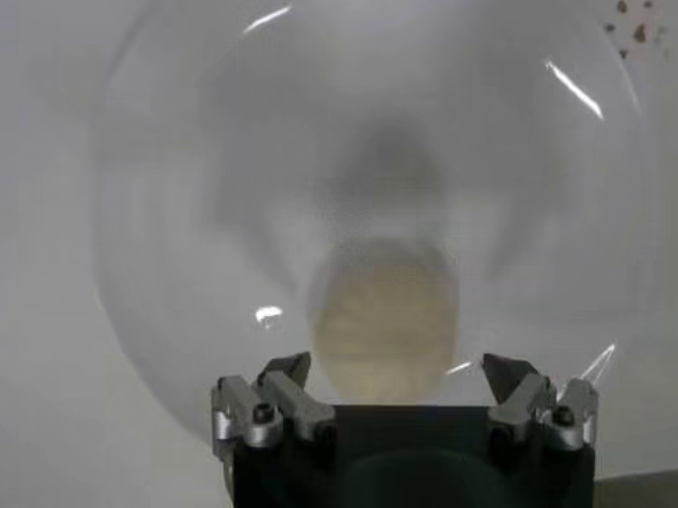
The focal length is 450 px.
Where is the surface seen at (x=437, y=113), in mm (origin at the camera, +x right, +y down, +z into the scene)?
(59, -83, 265)

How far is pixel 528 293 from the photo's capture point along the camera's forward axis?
0.276 metres

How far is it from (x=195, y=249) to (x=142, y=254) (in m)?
0.027

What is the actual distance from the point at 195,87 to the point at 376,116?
0.333ft

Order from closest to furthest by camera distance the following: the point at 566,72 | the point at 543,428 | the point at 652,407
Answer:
the point at 543,428 < the point at 566,72 < the point at 652,407

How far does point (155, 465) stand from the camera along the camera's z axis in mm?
286

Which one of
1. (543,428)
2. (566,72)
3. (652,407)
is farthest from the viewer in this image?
(652,407)

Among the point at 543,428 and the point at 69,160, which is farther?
the point at 69,160

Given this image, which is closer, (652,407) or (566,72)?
(566,72)

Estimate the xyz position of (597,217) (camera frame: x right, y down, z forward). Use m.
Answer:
(0.161, -0.023, 0.268)

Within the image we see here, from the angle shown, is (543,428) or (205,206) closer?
(543,428)

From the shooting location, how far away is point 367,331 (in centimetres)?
27.5

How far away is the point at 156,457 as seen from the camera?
28.6 cm

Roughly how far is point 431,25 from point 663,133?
16.4 cm

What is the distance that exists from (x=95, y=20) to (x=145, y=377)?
20.1 cm

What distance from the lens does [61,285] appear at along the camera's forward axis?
10.86 inches

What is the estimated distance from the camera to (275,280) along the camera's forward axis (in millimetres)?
274

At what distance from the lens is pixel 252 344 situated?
0.276 meters

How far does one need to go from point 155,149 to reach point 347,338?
6.00 inches

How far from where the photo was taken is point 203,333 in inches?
10.62

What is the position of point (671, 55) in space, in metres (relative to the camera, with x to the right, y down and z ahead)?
(0.209, -0.125, 0.266)

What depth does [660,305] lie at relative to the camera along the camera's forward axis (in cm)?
28.2

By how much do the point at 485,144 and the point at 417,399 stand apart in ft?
0.533
